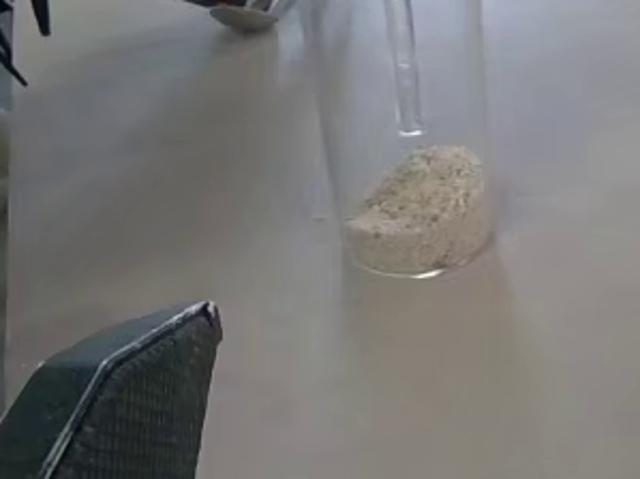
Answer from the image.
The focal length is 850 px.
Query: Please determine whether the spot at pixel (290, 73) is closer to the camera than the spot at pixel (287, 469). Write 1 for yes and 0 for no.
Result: 0
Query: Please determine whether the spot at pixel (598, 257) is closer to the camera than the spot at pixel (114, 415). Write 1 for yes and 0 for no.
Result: 0
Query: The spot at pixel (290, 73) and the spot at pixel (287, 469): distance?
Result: The segment joining the spot at pixel (290, 73) and the spot at pixel (287, 469) has a length of 29.7 centimetres.
